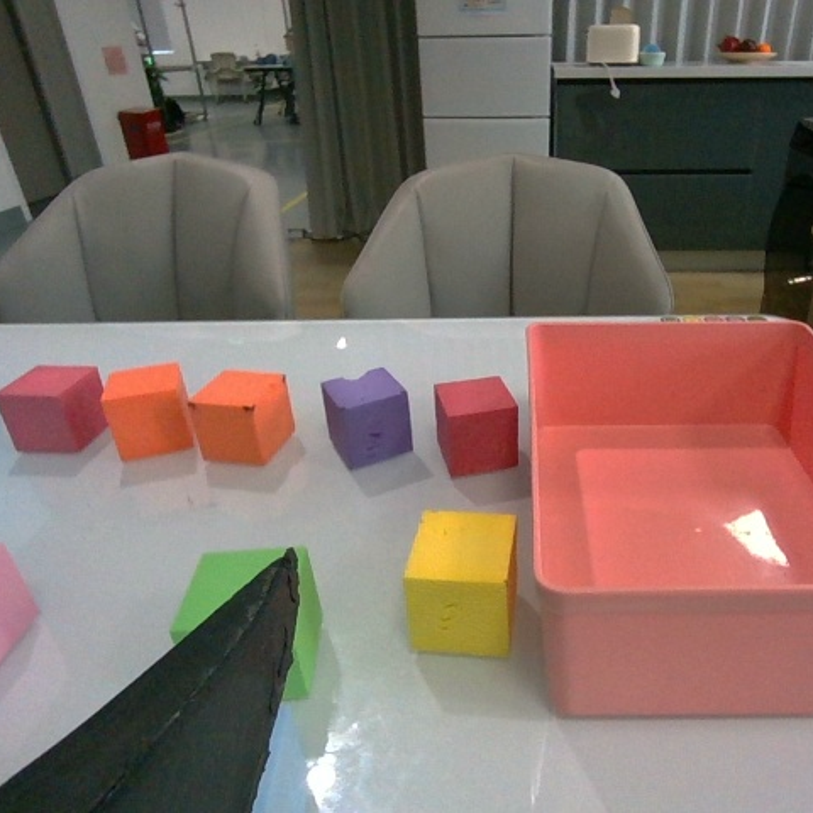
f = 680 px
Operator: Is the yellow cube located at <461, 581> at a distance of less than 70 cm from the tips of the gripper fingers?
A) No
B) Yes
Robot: B
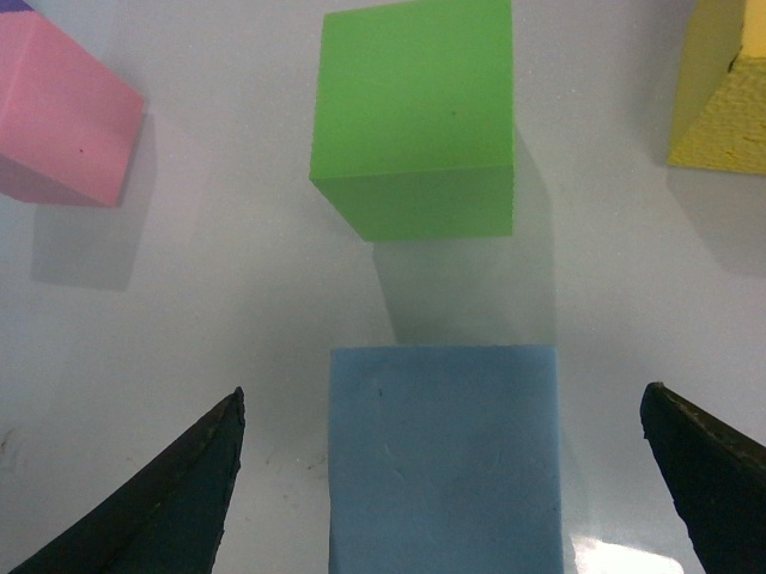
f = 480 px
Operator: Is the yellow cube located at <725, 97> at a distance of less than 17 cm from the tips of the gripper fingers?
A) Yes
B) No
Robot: A
